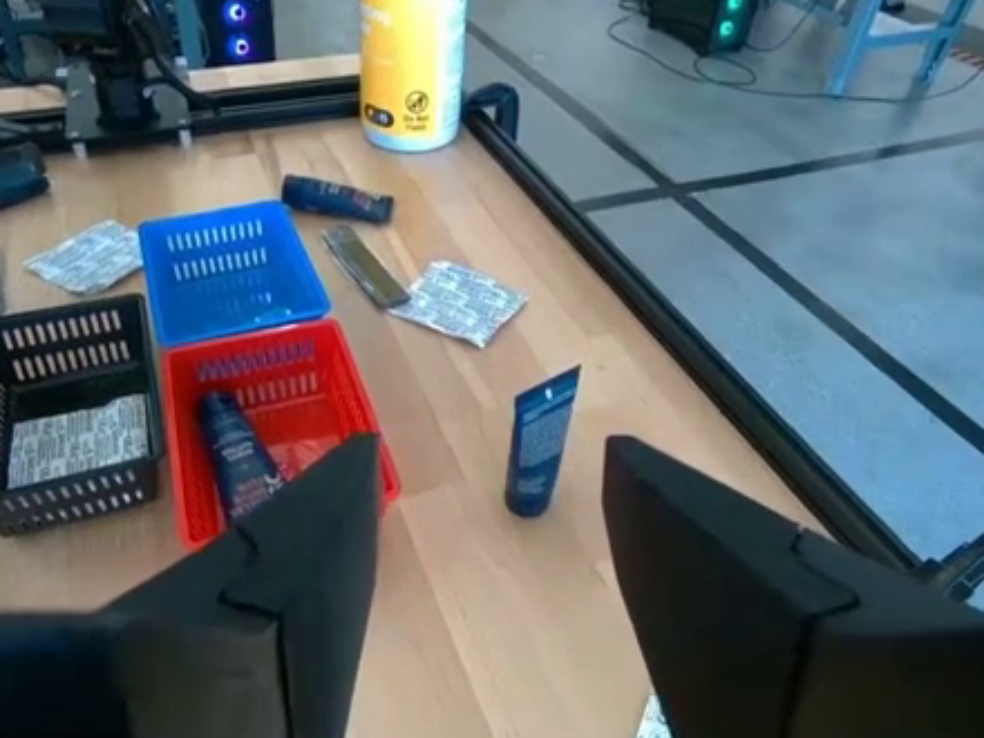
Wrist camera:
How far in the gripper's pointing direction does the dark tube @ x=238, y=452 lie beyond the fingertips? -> 288 mm
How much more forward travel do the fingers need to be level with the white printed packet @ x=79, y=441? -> 313 mm
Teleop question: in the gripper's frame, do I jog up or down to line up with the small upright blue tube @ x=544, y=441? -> Down
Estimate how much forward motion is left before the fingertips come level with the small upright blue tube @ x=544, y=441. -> 263 mm
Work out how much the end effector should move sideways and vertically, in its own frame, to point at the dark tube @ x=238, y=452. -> Left 126 mm; down 159 mm
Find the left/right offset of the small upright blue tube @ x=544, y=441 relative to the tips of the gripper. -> Right 52 mm
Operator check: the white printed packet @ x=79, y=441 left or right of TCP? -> Left
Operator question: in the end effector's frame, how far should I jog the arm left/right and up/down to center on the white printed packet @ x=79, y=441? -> Left 235 mm; down 166 mm
